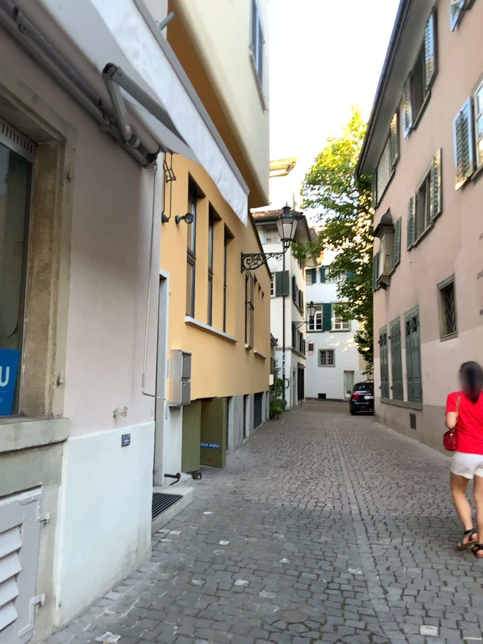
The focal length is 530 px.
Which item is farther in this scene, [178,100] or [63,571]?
[63,571]

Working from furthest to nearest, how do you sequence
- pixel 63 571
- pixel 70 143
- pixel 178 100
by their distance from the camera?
1. pixel 70 143
2. pixel 63 571
3. pixel 178 100

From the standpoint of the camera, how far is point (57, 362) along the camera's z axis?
2.85 m

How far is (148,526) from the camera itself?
4.12m

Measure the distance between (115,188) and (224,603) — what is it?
2.74 meters

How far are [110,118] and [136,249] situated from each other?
0.94 m

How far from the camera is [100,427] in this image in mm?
3289

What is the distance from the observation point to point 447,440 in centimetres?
425

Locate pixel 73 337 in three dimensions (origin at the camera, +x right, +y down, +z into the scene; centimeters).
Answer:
(-94, 12, 298)

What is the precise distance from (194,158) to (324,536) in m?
3.61

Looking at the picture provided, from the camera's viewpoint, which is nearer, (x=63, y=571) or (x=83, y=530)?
(x=63, y=571)

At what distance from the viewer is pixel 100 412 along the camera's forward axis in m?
3.31

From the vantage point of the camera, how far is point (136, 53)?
174cm

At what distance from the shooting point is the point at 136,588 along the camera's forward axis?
334cm

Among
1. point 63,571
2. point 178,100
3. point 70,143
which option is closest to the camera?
point 178,100

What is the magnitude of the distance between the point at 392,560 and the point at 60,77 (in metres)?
4.06

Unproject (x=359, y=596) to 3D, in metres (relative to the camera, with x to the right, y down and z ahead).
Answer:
(0.78, 1.84, 3.49)

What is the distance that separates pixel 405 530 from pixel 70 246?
3938 mm

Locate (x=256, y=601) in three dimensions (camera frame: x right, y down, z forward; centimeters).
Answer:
(10, 178, 332)

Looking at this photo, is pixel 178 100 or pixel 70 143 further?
pixel 70 143

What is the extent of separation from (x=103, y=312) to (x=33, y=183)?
85 centimetres

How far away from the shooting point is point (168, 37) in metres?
2.12

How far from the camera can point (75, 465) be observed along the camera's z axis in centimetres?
296
